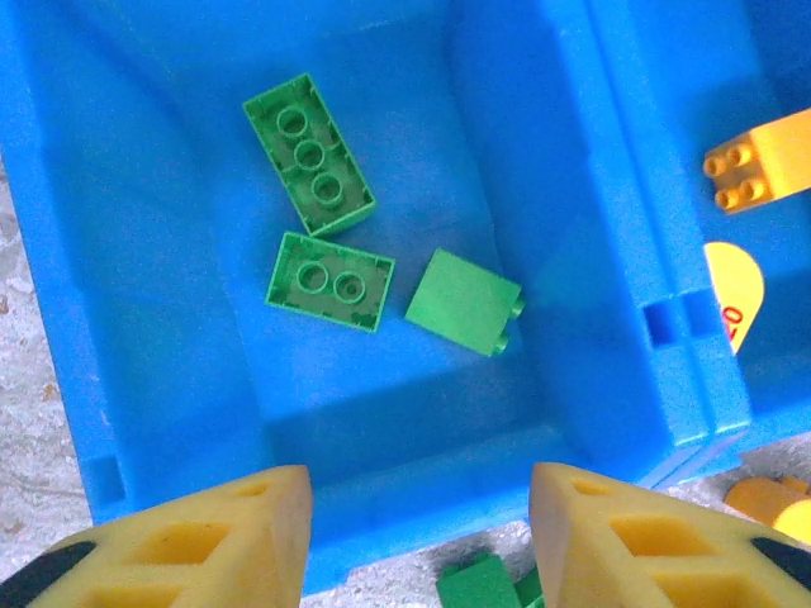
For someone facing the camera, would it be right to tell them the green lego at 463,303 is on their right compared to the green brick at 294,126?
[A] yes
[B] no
[B]
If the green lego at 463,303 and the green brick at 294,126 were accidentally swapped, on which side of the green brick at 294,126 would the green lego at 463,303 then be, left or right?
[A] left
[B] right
[A]
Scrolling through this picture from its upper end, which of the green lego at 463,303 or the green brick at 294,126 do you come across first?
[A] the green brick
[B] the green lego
[A]
